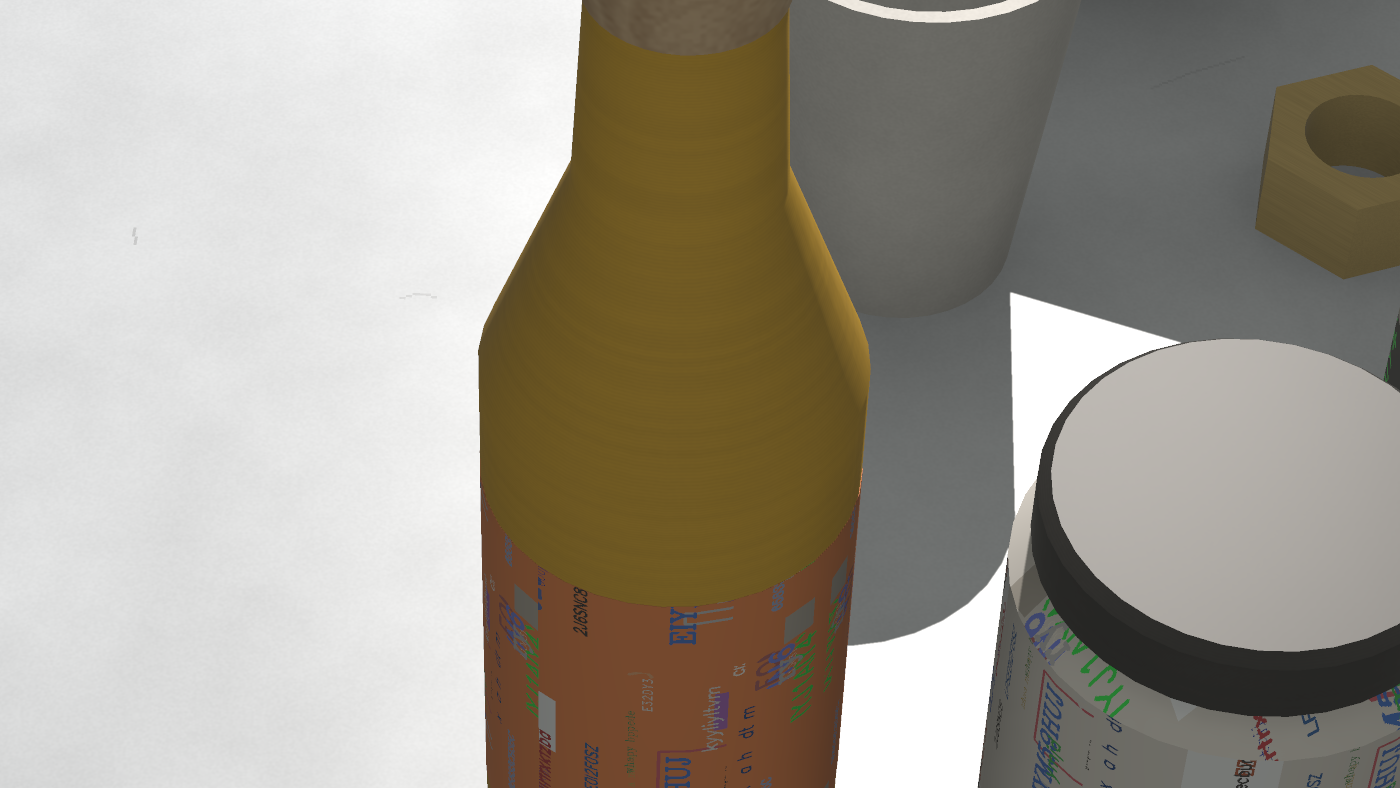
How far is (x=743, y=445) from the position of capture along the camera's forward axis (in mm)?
576

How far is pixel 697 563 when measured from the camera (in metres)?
0.588

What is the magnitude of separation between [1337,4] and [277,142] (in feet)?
0.774

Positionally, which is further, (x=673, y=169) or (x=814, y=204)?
(x=814, y=204)

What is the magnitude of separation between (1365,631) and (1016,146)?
20.7 centimetres

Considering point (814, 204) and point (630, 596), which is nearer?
point (630, 596)

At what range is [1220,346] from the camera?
2.037 feet

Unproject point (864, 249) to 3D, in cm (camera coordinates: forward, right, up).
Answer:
(78.2, 3.3, 2.9)

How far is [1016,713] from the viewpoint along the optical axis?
620mm

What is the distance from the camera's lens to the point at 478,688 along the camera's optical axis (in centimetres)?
73.0

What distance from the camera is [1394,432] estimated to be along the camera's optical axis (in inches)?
23.98

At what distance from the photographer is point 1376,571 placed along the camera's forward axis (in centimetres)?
59.0

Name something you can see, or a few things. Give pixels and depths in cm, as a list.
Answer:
- nut [1326, 196]: 79.8 cm

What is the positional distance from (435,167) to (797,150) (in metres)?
0.091

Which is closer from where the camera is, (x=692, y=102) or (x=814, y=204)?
(x=692, y=102)

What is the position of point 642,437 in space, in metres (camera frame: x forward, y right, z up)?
(0.573, -0.008, -0.006)

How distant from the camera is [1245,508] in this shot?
1.961ft

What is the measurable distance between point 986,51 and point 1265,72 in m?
0.135
